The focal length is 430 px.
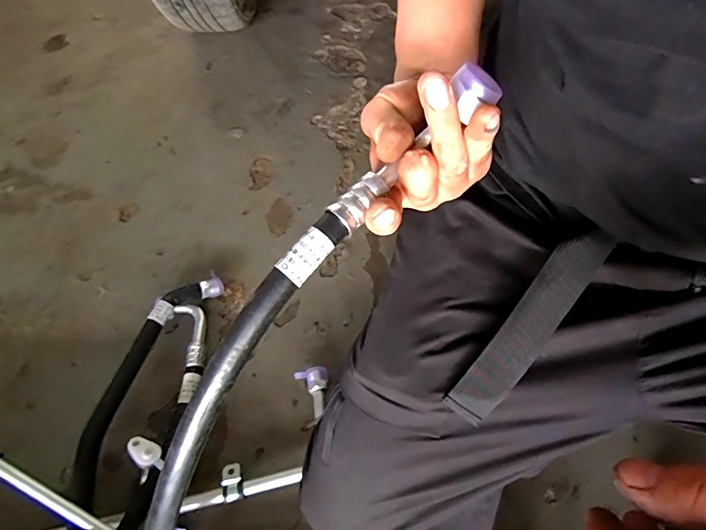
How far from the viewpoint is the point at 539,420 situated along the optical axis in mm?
310

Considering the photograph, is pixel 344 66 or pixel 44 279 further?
pixel 344 66

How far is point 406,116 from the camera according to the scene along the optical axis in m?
0.278

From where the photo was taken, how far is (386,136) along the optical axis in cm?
24.1

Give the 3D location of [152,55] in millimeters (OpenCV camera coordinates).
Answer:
(-449, -479, 1052)

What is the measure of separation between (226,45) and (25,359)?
762 mm

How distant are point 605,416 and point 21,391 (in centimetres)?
69.7

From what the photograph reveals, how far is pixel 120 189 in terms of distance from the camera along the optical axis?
0.810 m

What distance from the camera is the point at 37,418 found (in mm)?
590

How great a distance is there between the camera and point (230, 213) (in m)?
0.772

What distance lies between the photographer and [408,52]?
1.079 ft

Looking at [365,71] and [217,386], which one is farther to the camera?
[365,71]

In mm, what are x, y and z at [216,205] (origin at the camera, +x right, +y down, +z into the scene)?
(-232, -103, 785)

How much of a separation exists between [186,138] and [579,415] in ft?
2.745

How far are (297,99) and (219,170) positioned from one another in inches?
9.42

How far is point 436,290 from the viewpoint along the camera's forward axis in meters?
0.353

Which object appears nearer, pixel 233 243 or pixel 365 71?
pixel 233 243

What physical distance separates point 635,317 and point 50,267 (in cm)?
80.7

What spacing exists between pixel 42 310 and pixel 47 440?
0.201m

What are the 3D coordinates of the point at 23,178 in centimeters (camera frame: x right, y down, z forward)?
(-58.7, -15.5, 85.0)

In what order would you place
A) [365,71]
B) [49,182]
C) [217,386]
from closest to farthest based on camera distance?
[217,386]
[49,182]
[365,71]

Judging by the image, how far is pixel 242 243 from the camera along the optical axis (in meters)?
0.737

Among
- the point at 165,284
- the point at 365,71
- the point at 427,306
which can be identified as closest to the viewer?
the point at 427,306
